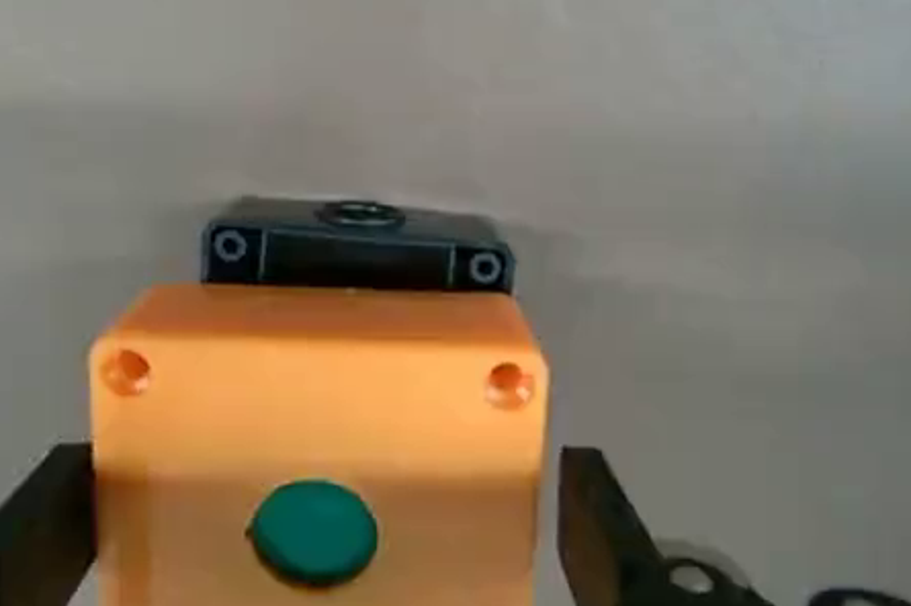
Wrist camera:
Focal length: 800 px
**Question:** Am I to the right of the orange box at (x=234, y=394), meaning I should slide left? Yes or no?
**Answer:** yes

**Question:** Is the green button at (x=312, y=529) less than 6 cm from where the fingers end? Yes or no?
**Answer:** yes

